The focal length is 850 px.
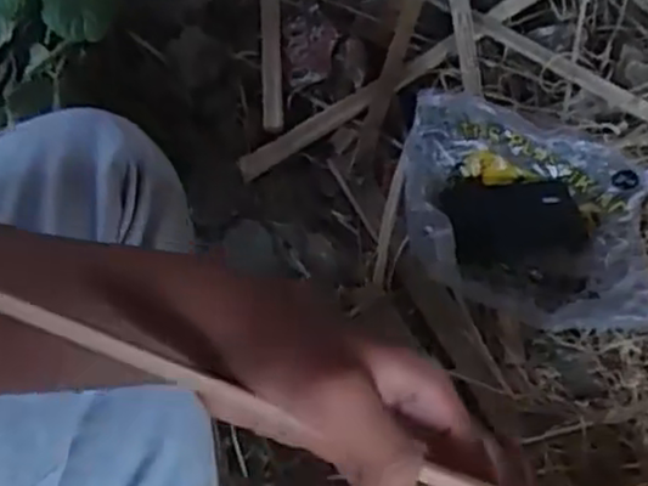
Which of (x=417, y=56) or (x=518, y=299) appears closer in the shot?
(x=518, y=299)

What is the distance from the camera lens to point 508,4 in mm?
1086

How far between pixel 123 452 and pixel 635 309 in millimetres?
535

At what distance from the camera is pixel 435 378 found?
13.20 inches

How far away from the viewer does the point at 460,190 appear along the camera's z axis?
90.3 cm

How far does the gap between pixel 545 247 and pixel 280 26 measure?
40.1cm

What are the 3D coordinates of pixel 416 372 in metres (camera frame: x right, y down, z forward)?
(0.036, 0.050, 0.331)

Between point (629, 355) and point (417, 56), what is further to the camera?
point (417, 56)

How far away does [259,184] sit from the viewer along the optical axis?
91.7 cm

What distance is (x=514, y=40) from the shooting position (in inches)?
41.04

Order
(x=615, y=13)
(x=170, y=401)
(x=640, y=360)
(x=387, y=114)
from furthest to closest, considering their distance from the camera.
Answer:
(x=615, y=13), (x=387, y=114), (x=640, y=360), (x=170, y=401)

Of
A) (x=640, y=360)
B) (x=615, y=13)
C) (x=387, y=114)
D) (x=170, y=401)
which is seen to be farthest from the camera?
(x=615, y=13)

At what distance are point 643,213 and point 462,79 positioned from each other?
25.1 cm

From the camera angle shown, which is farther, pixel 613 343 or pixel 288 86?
pixel 288 86

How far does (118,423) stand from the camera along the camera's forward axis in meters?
0.540

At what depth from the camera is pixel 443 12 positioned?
1.062 meters

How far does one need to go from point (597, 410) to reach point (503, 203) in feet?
0.783

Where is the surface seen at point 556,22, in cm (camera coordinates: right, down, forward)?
(28.6, -27.2, 105.9)

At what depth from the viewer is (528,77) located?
102.3 cm

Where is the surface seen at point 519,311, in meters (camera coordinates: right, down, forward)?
(0.192, 0.067, 0.841)

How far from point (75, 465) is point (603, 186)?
2.126ft

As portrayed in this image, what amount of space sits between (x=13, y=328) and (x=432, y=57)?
2.377 ft

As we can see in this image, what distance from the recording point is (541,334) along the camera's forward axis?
83.9 centimetres
